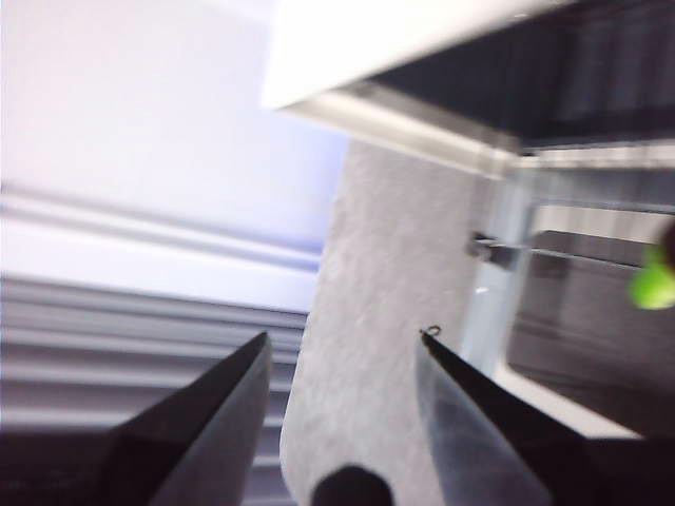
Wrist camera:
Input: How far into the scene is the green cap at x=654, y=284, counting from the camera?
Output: It's roughly 6.4 inches from the lens.
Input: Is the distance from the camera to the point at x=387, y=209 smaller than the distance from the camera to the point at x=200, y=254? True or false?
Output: true
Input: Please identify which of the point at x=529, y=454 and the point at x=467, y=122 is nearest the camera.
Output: The point at x=529, y=454 is closest.
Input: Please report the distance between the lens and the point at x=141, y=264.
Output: Approximately 43.1 inches.
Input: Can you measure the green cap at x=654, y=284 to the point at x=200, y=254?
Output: Roughly 42.6 inches.
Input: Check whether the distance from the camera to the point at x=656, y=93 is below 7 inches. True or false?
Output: false
